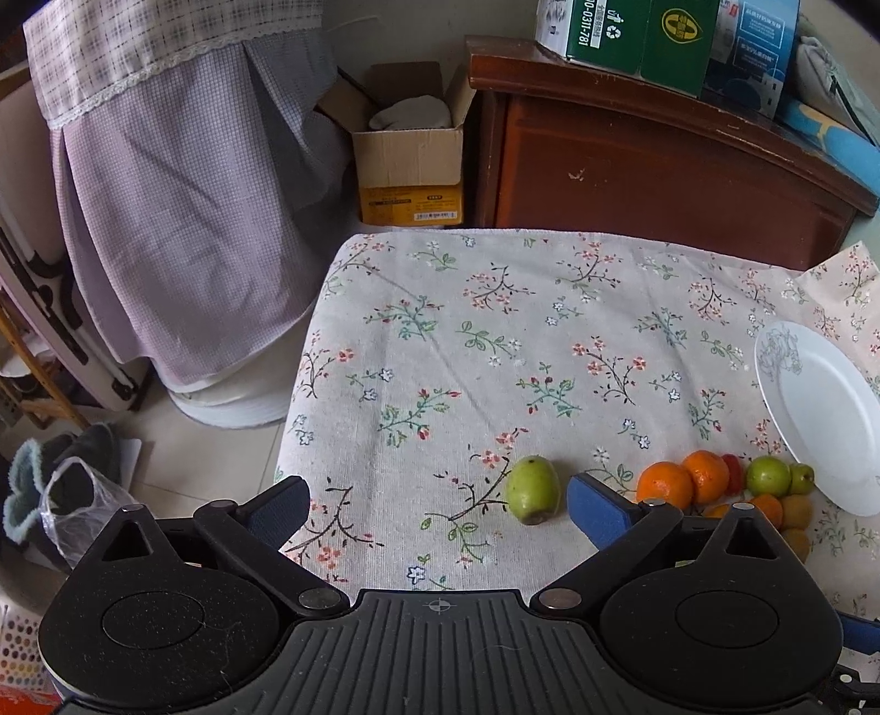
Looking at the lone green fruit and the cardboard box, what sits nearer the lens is the lone green fruit.
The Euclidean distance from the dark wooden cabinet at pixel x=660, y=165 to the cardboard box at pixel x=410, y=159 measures 11 inches.
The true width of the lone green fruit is 1 inch.
